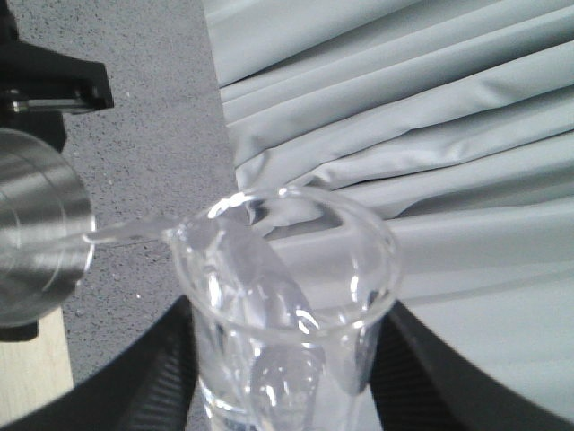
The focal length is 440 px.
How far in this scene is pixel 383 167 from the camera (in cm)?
53.0

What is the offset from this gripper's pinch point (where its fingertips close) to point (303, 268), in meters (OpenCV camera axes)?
(0.003, -0.013, 0.012)

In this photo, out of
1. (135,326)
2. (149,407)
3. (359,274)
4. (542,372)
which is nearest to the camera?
(149,407)

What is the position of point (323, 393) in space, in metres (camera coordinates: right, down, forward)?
(0.006, 0.036, 0.085)

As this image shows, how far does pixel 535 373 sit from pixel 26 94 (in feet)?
1.933

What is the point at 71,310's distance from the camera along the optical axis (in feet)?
1.125

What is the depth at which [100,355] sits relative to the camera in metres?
0.360

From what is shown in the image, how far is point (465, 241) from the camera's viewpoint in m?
0.518

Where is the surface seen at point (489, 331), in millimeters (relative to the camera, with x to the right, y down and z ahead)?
(249, 158, 556)

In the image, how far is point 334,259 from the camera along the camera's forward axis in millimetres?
134

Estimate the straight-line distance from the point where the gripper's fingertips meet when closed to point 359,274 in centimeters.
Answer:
2.6

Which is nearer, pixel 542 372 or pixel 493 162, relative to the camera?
pixel 493 162

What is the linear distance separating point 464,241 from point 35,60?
1.586ft

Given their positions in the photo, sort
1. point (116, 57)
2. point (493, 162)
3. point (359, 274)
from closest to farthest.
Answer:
point (359, 274) < point (116, 57) < point (493, 162)

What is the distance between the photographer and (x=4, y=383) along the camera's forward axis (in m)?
0.269

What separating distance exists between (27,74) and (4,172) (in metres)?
0.047

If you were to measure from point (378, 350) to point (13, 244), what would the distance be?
9.1 centimetres

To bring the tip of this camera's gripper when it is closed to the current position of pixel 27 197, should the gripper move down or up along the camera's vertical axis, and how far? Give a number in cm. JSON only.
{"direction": "up", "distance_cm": 3.4}

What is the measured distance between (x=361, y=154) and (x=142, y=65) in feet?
0.893

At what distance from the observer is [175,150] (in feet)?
1.668

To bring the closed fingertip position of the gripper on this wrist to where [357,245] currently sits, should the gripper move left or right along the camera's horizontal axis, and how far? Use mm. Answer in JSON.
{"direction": "right", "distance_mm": 20}

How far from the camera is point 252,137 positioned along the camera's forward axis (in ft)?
2.029

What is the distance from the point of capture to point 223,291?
0.098 meters

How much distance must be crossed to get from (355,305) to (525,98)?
1.536 feet

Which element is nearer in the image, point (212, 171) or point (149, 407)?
point (149, 407)

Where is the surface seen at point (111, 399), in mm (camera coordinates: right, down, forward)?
(-28, 30, 69)

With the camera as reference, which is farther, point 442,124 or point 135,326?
point 442,124
